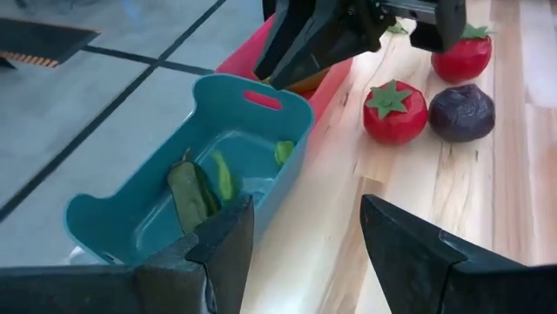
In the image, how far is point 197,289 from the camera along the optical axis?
0.055 metres

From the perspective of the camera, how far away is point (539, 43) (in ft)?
1.373

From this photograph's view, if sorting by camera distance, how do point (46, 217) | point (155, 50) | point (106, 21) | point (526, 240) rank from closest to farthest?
point (526, 240) → point (46, 217) → point (155, 50) → point (106, 21)

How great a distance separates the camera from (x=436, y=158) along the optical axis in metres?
0.312

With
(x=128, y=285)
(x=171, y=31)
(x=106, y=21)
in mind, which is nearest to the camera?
(x=128, y=285)

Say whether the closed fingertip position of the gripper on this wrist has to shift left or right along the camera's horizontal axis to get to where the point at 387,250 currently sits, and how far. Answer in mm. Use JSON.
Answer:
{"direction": "right", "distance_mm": 22}

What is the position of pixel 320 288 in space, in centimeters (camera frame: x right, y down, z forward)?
(3.4, 11.0, 24.2)

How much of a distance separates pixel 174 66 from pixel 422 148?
1.862 metres

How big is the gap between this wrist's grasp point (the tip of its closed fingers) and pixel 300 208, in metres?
0.182

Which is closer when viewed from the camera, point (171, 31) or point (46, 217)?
point (46, 217)

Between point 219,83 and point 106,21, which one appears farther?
point 106,21

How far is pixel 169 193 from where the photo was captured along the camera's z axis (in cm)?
30.1

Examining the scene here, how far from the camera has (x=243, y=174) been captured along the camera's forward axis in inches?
12.49

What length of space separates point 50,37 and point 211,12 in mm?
1303

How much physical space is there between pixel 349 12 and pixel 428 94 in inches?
9.40

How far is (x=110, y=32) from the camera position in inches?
86.56

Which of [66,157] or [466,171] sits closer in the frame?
[466,171]

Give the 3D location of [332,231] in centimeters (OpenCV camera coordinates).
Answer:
(4.9, 6.9, 27.2)

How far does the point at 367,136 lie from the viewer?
33.9 cm

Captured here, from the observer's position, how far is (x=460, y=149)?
0.316m

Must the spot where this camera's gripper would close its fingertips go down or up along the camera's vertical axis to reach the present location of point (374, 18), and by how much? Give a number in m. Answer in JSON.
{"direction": "up", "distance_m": 0.112}

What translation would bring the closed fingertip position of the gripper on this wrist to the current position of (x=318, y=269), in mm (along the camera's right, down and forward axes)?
(23, 79, 142)

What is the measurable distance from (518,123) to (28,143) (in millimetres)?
2072

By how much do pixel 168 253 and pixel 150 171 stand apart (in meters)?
0.243

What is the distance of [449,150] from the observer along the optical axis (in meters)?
0.317

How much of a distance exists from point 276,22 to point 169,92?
1.660 meters

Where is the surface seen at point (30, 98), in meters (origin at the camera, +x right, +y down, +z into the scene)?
(-1.592, -0.387, 1.772)
